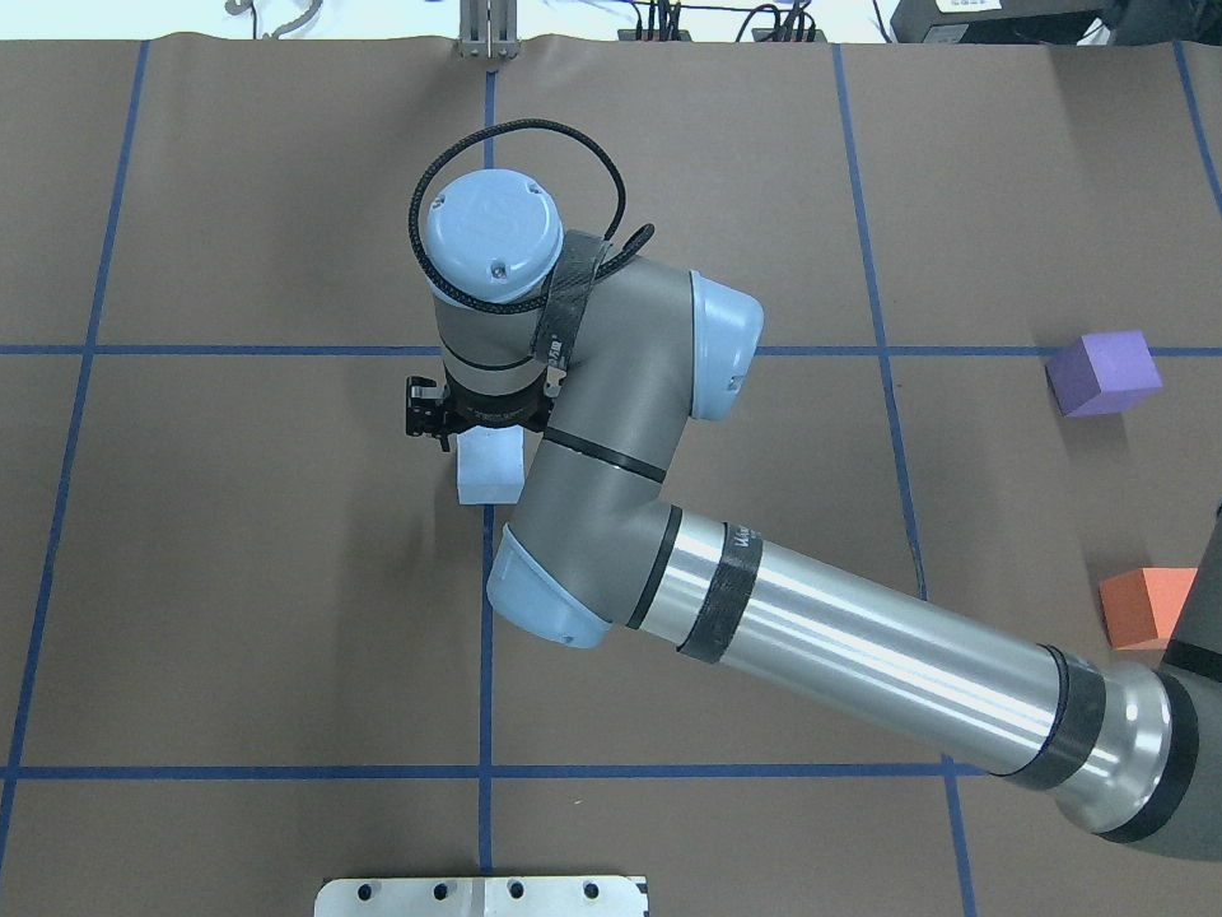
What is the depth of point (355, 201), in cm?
96.5
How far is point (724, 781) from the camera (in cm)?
75.9
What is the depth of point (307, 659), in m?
0.791
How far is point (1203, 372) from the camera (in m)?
0.899
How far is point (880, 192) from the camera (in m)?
0.976
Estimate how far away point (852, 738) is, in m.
0.768
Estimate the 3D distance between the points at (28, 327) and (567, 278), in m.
0.664
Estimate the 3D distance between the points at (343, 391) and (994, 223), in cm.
71.8
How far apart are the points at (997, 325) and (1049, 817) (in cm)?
47.2
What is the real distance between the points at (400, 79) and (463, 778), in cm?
75.8
